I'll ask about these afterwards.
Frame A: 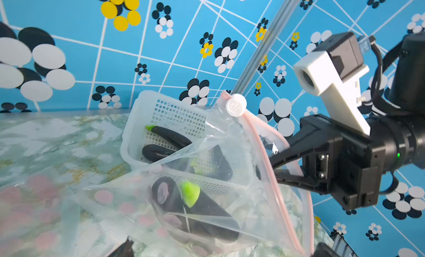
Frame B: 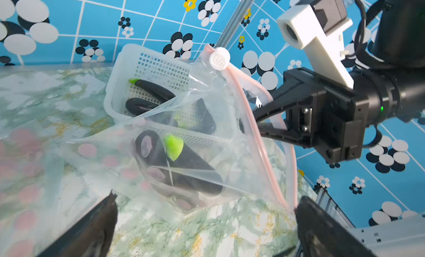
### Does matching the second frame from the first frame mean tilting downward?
Yes

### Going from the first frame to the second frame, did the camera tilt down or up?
Down

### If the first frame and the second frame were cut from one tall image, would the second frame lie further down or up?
Down

